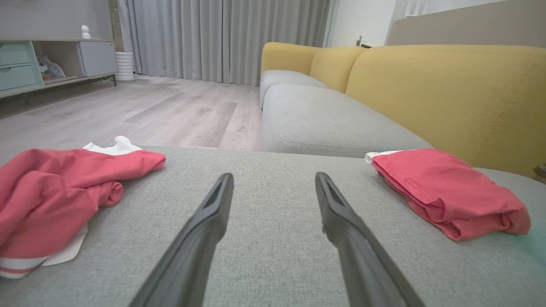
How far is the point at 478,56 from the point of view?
2.082 ft

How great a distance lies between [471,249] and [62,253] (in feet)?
1.336

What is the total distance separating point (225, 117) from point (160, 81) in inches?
73.62

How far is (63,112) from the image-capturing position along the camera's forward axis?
4.888 ft

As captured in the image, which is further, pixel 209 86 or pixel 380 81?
pixel 209 86

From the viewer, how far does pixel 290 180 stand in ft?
1.027

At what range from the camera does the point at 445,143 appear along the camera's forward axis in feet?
2.299

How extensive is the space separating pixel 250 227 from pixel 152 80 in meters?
3.434

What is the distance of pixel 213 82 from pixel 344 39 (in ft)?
6.632

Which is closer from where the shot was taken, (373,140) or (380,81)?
(373,140)

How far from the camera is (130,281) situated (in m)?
0.162

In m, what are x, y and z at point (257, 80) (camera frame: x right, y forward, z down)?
(-0.263, 3.454, -1.371)

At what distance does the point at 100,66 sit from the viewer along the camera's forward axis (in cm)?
206.4

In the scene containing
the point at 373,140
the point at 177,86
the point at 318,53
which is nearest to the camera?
the point at 373,140

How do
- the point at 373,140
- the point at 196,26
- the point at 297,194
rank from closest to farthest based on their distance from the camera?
the point at 297,194 → the point at 373,140 → the point at 196,26

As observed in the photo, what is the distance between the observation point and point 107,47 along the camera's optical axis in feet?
6.964

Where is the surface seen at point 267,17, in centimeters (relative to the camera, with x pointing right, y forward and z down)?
(-8.5, 306.0, -216.6)

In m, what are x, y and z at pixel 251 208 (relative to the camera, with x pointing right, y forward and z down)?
(-0.026, 0.248, 0.054)

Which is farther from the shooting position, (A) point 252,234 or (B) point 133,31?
(B) point 133,31

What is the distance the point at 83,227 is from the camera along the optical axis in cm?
19.9

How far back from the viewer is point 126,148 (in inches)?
13.66

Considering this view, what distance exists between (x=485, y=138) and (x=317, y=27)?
3.262 m

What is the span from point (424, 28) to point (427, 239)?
5.130ft
